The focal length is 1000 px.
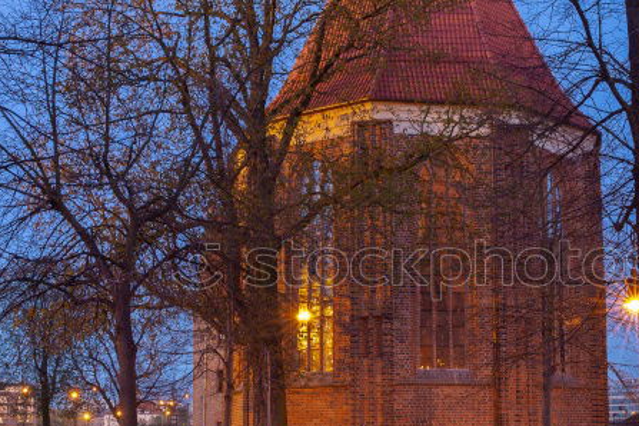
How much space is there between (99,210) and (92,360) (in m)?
11.8

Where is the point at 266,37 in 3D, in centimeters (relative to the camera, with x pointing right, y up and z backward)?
(-104, 354, -2066)

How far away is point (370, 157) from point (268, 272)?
3.09m

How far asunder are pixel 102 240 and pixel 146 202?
1.62 metres

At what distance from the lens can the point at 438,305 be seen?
32775 millimetres

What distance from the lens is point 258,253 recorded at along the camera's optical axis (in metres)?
20.3

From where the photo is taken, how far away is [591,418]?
3285 centimetres

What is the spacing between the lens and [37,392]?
64.5 metres

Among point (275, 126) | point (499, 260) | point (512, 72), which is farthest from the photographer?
point (499, 260)

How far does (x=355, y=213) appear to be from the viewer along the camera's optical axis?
1998 cm

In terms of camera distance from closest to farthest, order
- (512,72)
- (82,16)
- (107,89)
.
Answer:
(107,89), (82,16), (512,72)

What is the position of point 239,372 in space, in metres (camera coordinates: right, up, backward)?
(-2.05, -4.14, -25.96)

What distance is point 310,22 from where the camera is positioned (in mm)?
21016

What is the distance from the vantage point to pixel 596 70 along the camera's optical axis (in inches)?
500

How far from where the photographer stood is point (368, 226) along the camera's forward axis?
67.2ft

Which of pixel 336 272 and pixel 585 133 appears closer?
pixel 585 133

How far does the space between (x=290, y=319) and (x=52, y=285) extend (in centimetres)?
1315

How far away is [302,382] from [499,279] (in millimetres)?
7687

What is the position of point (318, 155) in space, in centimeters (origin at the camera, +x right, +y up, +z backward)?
(-1, 117, -2050)

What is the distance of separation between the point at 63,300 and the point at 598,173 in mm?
7508

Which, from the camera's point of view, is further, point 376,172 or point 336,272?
point 336,272

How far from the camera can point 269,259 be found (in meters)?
20.6

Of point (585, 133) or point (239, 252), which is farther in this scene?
point (239, 252)
